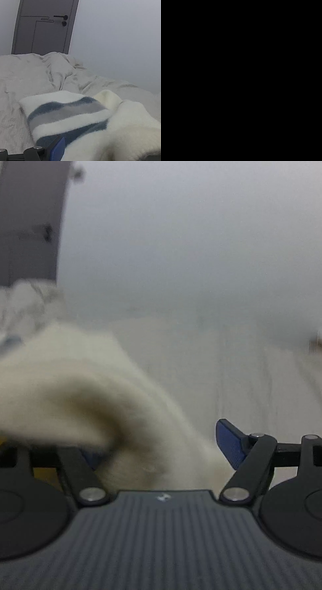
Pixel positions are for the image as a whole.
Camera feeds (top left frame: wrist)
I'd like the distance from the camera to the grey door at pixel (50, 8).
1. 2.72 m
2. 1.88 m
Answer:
2.
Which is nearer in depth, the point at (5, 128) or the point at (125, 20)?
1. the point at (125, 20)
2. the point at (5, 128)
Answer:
2.
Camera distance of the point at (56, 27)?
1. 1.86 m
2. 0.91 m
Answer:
1.
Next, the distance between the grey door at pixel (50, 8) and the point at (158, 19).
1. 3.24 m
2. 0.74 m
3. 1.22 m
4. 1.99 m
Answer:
3.
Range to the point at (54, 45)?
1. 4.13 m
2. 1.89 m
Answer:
2.
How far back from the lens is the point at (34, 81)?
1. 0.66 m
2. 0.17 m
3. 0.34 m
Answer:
1.
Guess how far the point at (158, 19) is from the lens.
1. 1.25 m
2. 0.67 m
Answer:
1.
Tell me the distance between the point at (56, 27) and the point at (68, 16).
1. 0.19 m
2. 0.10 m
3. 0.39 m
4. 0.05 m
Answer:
1.
